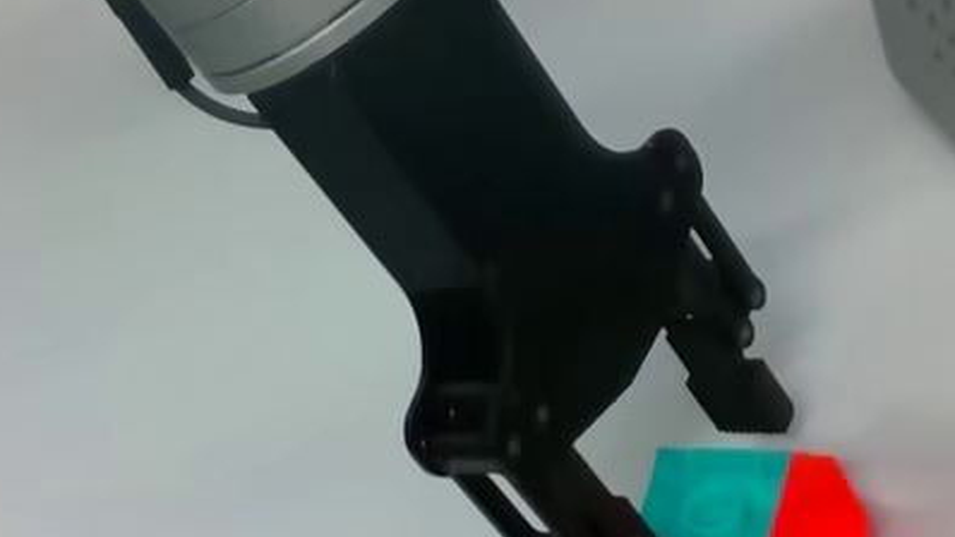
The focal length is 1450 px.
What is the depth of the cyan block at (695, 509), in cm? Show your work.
Actual size ~ 2.8 cm
Edge pixels: (647, 500), (772, 525)
Size in the image = sqrt((772 - 647)**2 + (525 - 500)**2) = 127 px
Depth = focal length * actual size / size in the image = 1450 * 2.8 / 127 = 32.0 cm
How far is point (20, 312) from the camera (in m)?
0.514
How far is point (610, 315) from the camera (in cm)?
27.3
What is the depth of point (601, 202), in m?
0.269
